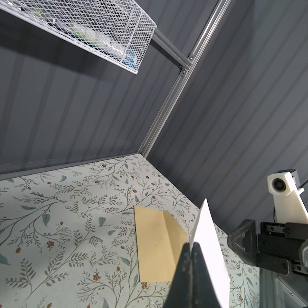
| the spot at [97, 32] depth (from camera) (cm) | 34.8 |
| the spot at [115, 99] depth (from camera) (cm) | 60.9 |
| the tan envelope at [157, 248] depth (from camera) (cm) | 50.2 |
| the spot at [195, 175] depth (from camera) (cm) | 79.1 |
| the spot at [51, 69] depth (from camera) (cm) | 43.7 |
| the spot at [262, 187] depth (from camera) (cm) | 62.2 |
